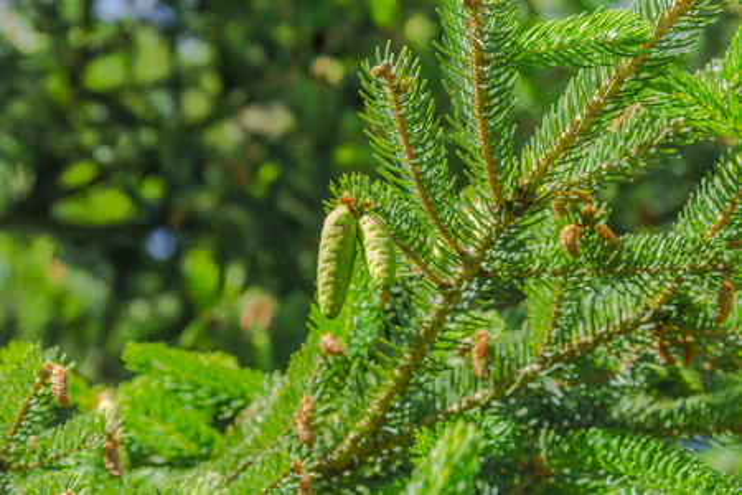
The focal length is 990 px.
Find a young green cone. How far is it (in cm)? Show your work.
Position in the image: (378, 249)
Endpoints: (370, 213), (386, 289)
Apparent size = sqrt((386 - 370)^2 + (289 - 213)^2) = 78 px
True size ≈ 3.3 cm
Distance = focal length * true size / apparent size = 990 * 3.3 / 78 = 41.9 cm
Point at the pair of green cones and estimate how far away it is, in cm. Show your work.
Position in the image: (345, 253)
Endpoints: (330, 319), (370, 203)
Apparent size = sqrt((370 - 330)^2 + (319 - 203)^2) = 123 px
True size ≈ 5.3 cm
Distance = focal length * true size / apparent size = 990 * 5.3 / 123 = 42.7 cm
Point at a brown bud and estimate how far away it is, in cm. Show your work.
Position in the image: (305, 423)
Endpoints: (304, 395), (307, 446)
Apparent size = sqrt((307 - 304)^2 + (446 - 395)^2) = 51 px
True size ≈ 2.7 cm
Distance = focal length * true size / apparent size = 990 * 2.7 / 51 = 52.4 cm
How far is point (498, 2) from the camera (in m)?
0.413
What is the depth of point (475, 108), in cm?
43.2
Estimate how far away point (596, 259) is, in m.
0.470
